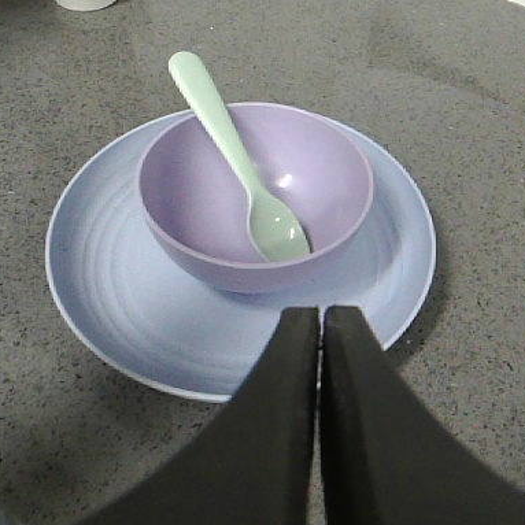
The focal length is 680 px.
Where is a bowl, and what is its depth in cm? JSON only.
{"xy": [311, 163], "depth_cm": 43.5}
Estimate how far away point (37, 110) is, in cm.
48.8
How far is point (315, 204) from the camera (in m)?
0.435
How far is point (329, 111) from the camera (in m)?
0.518
